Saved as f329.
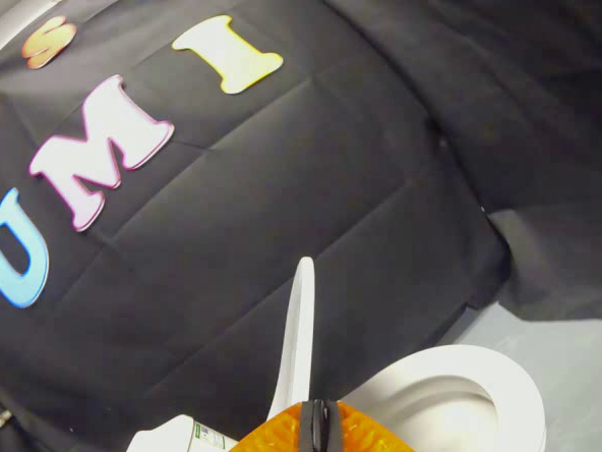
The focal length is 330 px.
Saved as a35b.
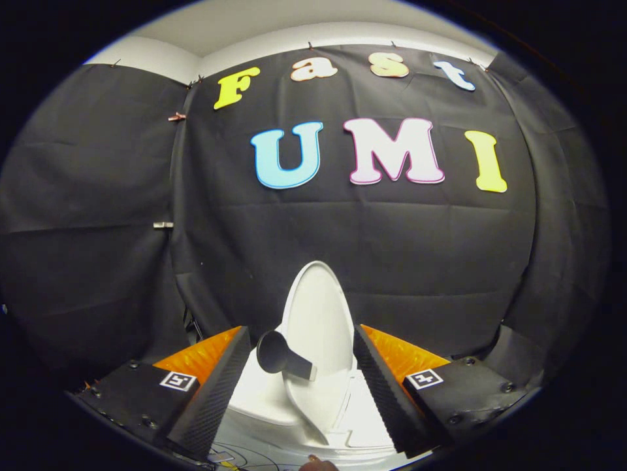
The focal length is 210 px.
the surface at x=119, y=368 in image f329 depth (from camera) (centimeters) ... 73
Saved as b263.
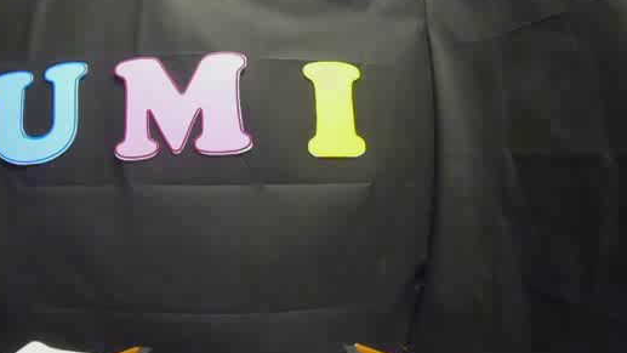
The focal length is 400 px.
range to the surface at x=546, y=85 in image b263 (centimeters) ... 82
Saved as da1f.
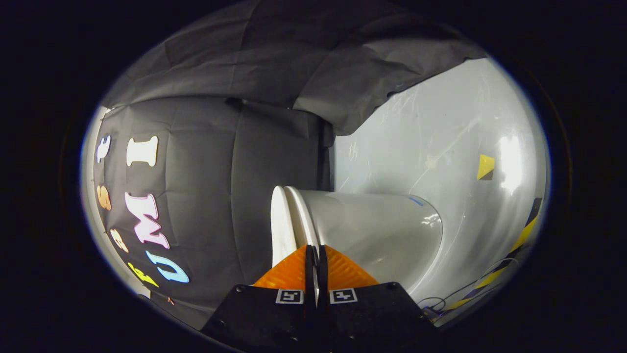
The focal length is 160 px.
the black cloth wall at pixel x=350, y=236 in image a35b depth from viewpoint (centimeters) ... 77
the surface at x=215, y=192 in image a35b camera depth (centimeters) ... 93
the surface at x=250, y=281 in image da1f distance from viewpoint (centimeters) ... 72
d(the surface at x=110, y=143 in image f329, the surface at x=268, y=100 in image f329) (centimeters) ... 40
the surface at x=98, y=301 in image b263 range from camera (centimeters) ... 86
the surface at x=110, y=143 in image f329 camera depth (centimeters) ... 72
